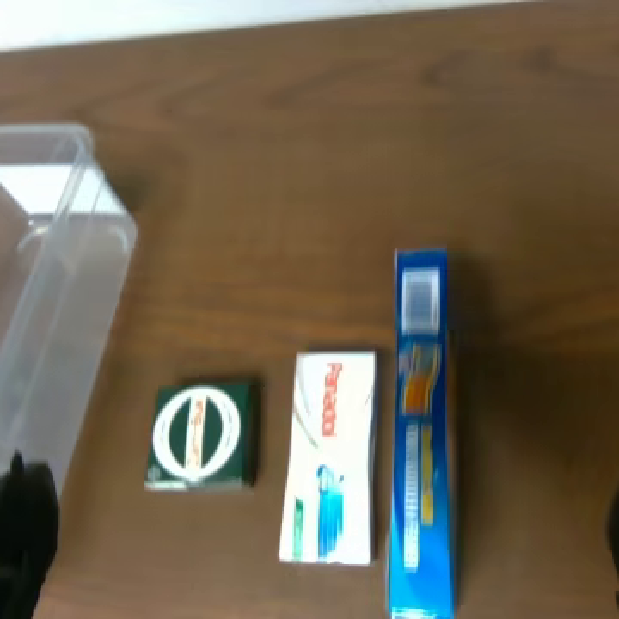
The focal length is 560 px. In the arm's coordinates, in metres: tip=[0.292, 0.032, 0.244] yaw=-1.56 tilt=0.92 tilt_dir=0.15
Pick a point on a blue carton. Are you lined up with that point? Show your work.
Blue carton: pixel (423, 508)
Spot straight below the gripper: (394, 561)
Error right in the picture ≈ 0.013 m
Error up in the picture ≈ 0.020 m
Picture right, in the arm's axes = (cos(yaw), sin(yaw)) = (cos(-1.56), sin(-1.56)) = (0.011, -1.000)
Picture up, in the arm's axes = (-sin(yaw), cos(yaw)) = (1.000, 0.011)
Move = error right * picture right + error up * picture up = 0.013 * (0.011, -1.000) + 0.020 * (1.000, 0.011) = (0.020, -0.013) m
New position = tip + move = (0.292, 0.032) + (0.020, -0.013) = (0.312, 0.019) m
Length of the move = sqrt(0.020^2 + (-0.013)^2) = 0.024 m
Lined up (within 0.02 m)? 0.024 >= 0.02, so no
